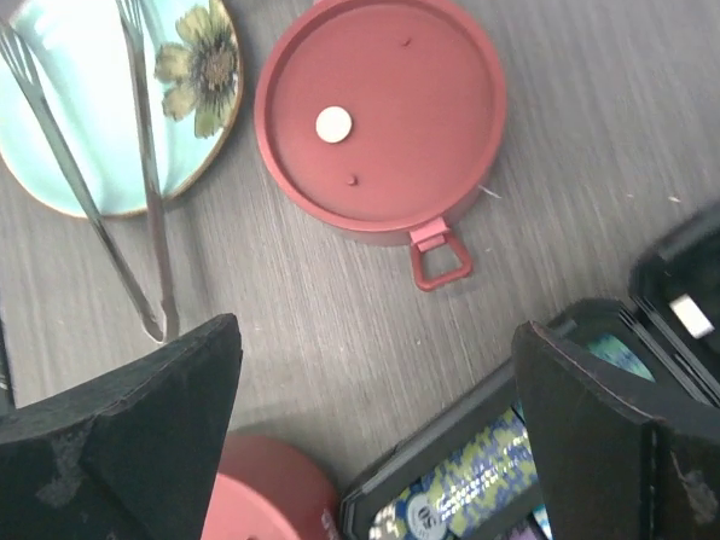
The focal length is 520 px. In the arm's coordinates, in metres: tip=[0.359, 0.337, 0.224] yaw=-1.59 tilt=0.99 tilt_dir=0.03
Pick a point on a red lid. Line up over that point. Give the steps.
Red lid: at (385, 56)
Going straight down, the gripper lands at: (403, 331)
Gap right in the image: about -0.007 m
Gap up in the image: about 0.162 m
Image right, in the arm's axes = (cos(yaw), sin(yaw)) = (cos(-1.59), sin(-1.59)) = (-0.019, -1.000)
Image up, in the arm's axes = (-sin(yaw), cos(yaw)) = (1.000, -0.019)
Move = gap right * image right + gap up * image up = -0.007 * (-0.019, -1.000) + 0.162 * (1.000, -0.019) = (0.162, 0.004) m
Target = tip + move = (0.359, 0.337) + (0.162, 0.004) = (0.521, 0.341) m
Length of the move = sqrt(0.162^2 + 0.004^2) = 0.162 m
Lined up to begin with (within 0.02 m)? 0.162 >= 0.02, so no
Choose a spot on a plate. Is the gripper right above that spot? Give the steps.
Plate: at (65, 19)
Going straight down, the gripper lands at: (403, 331)
Gap right in the image: about -0.257 m
Gap up in the image: about 0.236 m
Image right, in the arm's axes = (cos(yaw), sin(yaw)) = (cos(-1.59), sin(-1.59)) = (-0.019, -1.000)
Image up, in the arm's axes = (-sin(yaw), cos(yaw)) = (1.000, -0.019)
Move = gap right * image right + gap up * image up = -0.257 * (-0.019, -1.000) + 0.236 * (1.000, -0.019) = (0.241, 0.253) m
Target = tip + move = (0.359, 0.337) + (0.241, 0.253) = (0.600, 0.590) m
Length of the move = sqrt(0.241^2 + 0.253^2) = 0.349 m
Lined up (within 0.02 m)? 0.349 >= 0.02, so no
